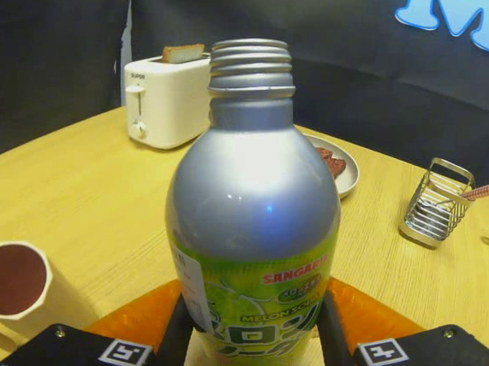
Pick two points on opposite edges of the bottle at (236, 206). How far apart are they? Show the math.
True size ≈ 5.6 cm
Endpoints: (169, 193), (339, 226)
Apparent size = √((339 − 169)² + (226 − 193)²) = 173 px
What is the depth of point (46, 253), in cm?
24.8
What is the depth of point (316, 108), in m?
0.707
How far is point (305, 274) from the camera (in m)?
0.086
